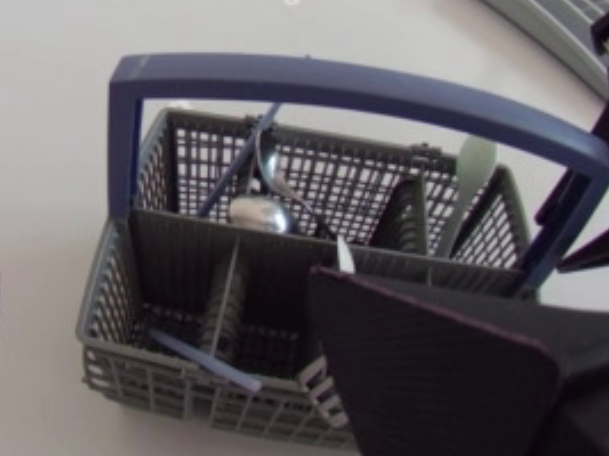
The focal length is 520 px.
The depth of pixel (x=19, y=349) is 30.3 cm.
In the real scene, pixel (x=459, y=277) and pixel (x=311, y=78) are separated by 14.8 cm, point to point.
Measured from the camera, pixel (x=459, y=277) is 26.9 cm away.
By my estimate, pixel (x=407, y=112) is 17.9 cm from the camera.
